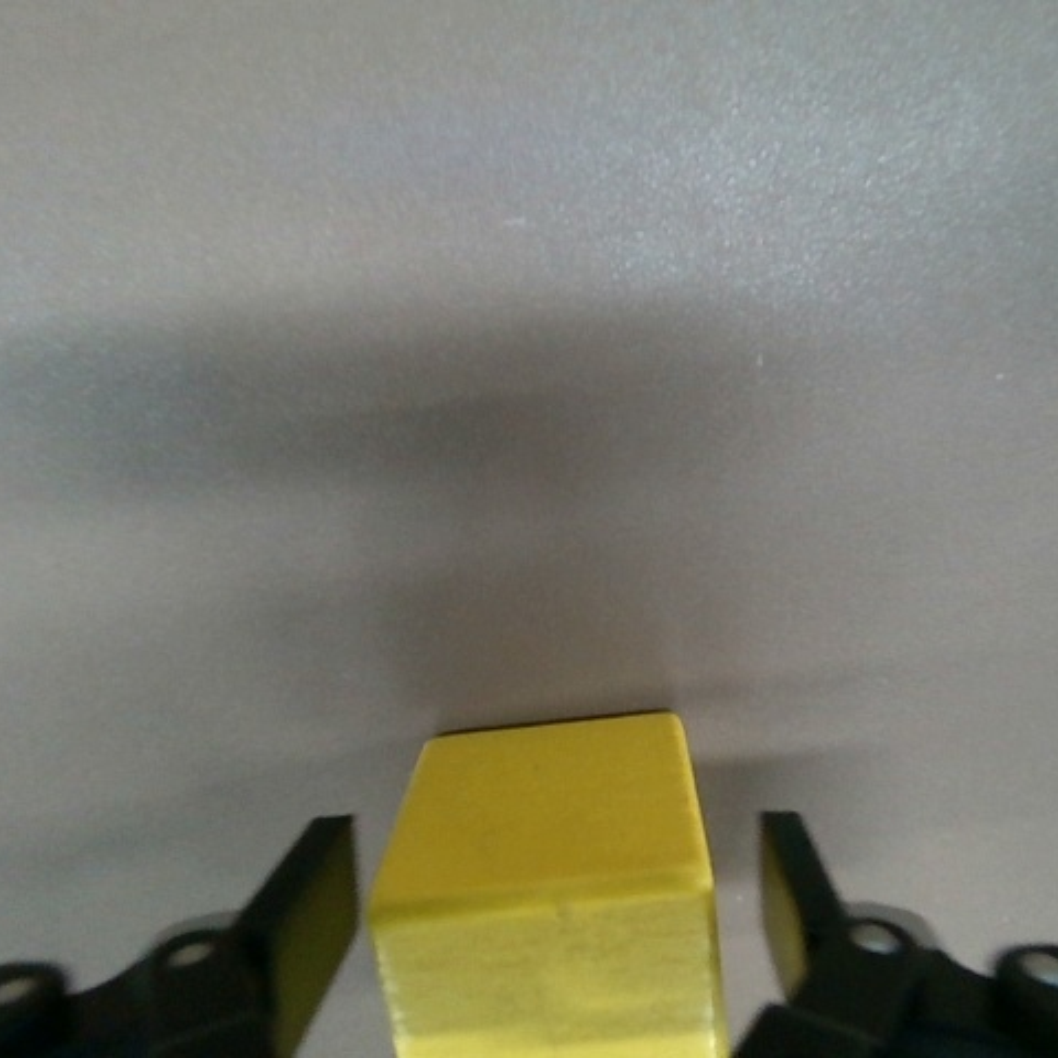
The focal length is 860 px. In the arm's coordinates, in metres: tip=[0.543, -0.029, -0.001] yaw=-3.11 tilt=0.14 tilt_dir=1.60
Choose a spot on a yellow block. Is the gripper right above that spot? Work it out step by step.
Yellow block: pixel (556, 827)
Spot straight below the gripper: (557, 842)
Offset right in the image ≈ 0.003 m
Offset up in the image ≈ 0.022 m
Image right, in the arm's axes = (cos(yaw), sin(yaw)) = (cos(-3.11), sin(-3.11)) = (-1.000, -0.032)
Image up, in the arm's axes = (-sin(yaw), cos(yaw)) = (0.032, -1.000)
Move = offset right * image right + offset up * image up = 0.003 * (-1.000, -0.032) + 0.022 * (0.032, -1.000) = (-0.002, -0.022) m
New position = tip + move = (0.543, -0.029) + (-0.002, -0.022) = (0.541, -0.051) m
Length of the move = sqrt((-0.002)^2 + (-0.022)^2) = 0.022 m
Lined up (within 0.02 m)? 0.022 >= 0.02, so no
